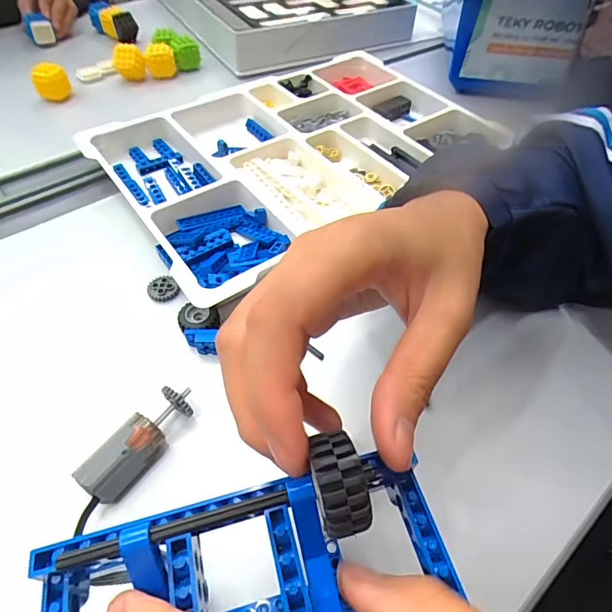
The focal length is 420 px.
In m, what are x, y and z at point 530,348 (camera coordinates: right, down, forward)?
(0.168, 0.032, 0.318)

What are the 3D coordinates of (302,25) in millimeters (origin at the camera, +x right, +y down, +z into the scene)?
(-5, -367, 555)

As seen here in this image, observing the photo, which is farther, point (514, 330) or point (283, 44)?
point (283, 44)

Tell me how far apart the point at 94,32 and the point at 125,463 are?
0.693m

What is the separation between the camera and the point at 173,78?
22.21 inches

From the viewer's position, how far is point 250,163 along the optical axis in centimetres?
39.9

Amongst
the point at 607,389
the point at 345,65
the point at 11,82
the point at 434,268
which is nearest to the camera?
the point at 434,268

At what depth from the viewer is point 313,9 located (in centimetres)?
59.6

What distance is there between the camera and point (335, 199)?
40.2 cm

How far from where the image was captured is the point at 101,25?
2.106 ft

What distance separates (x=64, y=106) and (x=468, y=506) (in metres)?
0.619

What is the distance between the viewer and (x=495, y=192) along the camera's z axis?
222mm

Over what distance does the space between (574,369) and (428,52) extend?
0.531 meters

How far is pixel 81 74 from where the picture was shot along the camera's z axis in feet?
1.880

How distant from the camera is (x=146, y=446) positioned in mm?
249

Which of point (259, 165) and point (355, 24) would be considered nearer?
point (259, 165)

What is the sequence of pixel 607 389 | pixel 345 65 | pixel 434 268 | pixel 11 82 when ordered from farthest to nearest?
1. pixel 11 82
2. pixel 345 65
3. pixel 607 389
4. pixel 434 268

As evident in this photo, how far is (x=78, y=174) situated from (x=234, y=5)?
1.234 ft

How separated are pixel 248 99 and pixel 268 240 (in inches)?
8.51

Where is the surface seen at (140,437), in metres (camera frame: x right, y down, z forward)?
(-0.096, 0.076, 0.247)

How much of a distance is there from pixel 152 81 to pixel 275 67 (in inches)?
6.36

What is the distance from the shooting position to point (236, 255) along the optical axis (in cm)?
35.6

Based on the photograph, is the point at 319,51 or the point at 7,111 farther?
the point at 7,111
